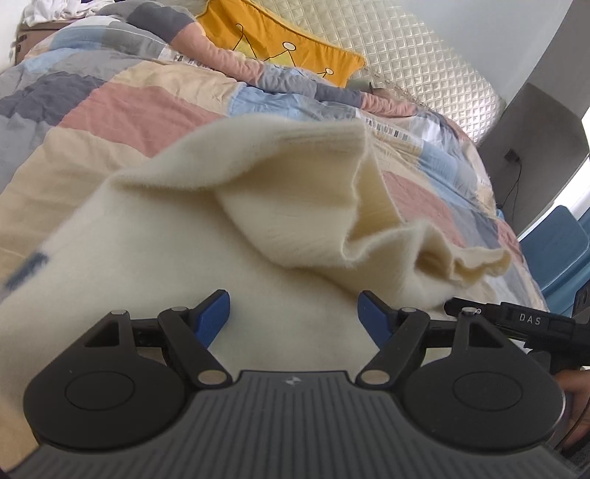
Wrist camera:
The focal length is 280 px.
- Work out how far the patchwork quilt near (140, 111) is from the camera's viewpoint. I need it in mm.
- about 345 millimeters
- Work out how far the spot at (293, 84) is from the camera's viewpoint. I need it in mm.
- about 657 millimeters
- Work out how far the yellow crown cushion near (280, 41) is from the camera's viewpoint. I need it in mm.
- about 783 millimeters
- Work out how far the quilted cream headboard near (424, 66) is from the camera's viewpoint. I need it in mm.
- about 997 millimeters
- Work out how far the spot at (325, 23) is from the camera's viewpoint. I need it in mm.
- about 864 millimeters
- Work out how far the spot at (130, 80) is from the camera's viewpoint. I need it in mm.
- about 385 millimeters
